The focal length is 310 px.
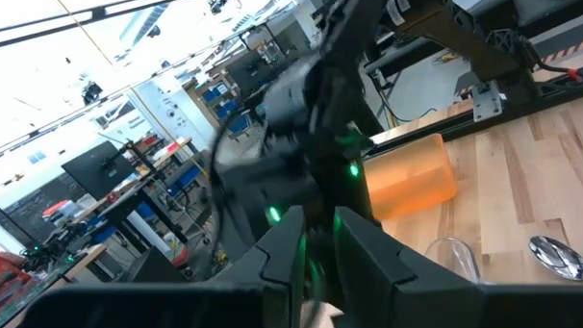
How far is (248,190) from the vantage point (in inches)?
8.22

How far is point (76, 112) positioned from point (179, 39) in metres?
2.043

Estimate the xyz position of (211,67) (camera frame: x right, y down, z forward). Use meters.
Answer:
(-1.482, -1.773, 5.740)

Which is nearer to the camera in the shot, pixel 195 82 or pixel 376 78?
pixel 376 78

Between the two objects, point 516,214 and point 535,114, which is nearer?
point 516,214

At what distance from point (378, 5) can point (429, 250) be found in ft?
1.102

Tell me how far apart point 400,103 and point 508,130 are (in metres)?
3.038

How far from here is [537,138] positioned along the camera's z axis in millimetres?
506

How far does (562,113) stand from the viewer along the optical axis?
1.709 ft

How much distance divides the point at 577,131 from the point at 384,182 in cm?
32.0

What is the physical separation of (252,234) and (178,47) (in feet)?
19.528

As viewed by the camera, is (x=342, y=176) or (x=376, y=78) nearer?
(x=342, y=176)

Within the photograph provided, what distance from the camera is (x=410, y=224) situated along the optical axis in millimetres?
522

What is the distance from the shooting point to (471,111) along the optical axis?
67.0 centimetres

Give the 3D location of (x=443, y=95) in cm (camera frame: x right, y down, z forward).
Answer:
(143.1, -64.5, 293.1)

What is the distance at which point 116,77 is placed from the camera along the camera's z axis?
4.837 m

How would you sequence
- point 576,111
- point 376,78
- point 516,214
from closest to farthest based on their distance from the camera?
1. point 516,214
2. point 576,111
3. point 376,78

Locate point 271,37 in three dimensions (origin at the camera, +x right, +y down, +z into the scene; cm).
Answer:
(-35.4, -227.3, 557.3)

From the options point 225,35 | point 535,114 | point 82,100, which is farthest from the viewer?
point 225,35

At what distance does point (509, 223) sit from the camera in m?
0.407

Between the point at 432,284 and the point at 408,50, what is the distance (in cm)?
103.5

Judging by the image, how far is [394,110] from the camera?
3.369 meters

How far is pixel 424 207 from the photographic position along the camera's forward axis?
21.03 inches
